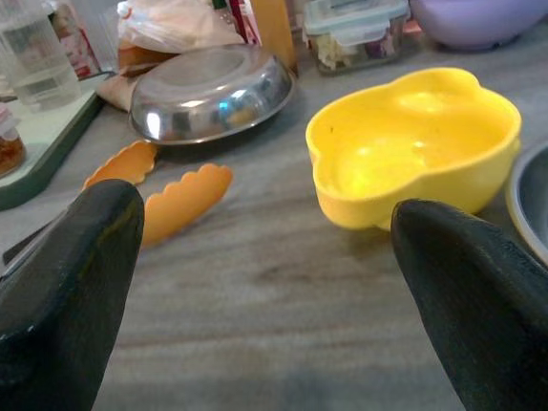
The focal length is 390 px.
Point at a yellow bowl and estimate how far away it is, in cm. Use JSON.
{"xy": [432, 136], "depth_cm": 25.1}
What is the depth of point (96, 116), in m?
0.553
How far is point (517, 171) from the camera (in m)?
0.193
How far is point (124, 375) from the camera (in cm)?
19.3
